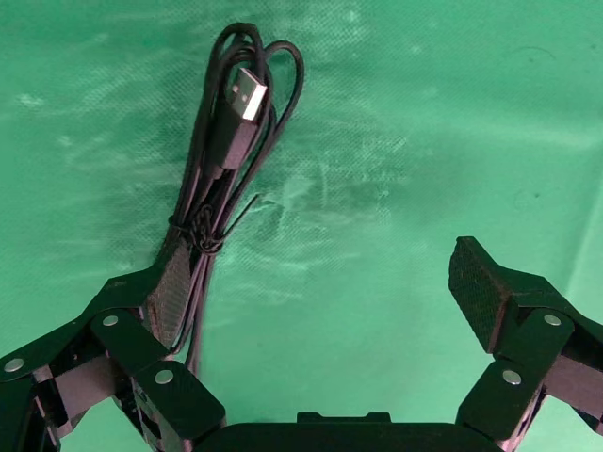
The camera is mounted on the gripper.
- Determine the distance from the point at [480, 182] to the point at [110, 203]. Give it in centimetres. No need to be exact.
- About 16 centimeters
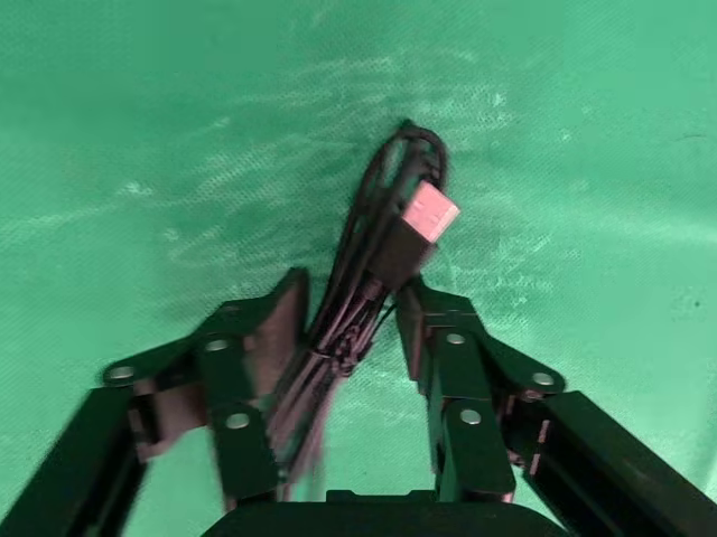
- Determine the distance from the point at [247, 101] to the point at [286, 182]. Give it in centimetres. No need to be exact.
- About 3 centimeters
